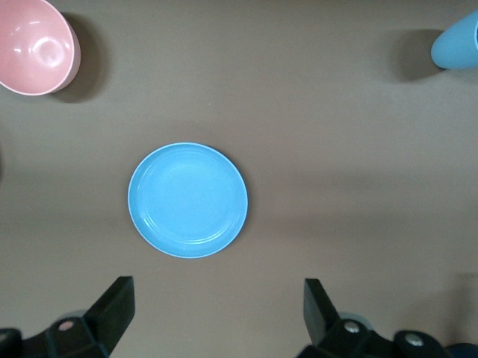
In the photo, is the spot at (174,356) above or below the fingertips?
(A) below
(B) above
A

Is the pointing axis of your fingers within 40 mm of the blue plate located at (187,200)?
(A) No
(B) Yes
A

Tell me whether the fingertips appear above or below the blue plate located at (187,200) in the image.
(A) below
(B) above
A

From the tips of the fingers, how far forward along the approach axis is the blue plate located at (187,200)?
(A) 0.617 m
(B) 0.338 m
B

